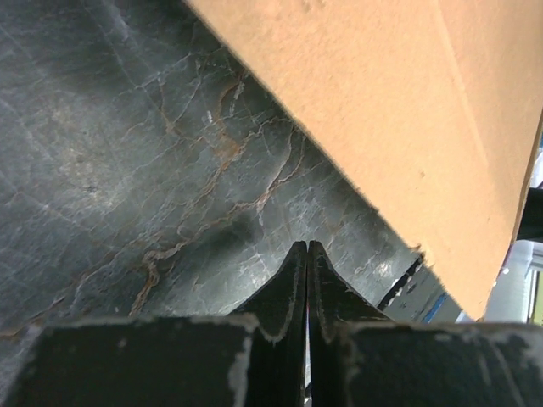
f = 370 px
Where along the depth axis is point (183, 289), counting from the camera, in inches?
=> 5.2
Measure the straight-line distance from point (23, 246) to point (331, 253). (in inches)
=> 5.3
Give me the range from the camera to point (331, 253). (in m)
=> 0.192
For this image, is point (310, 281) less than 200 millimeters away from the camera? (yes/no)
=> Yes.
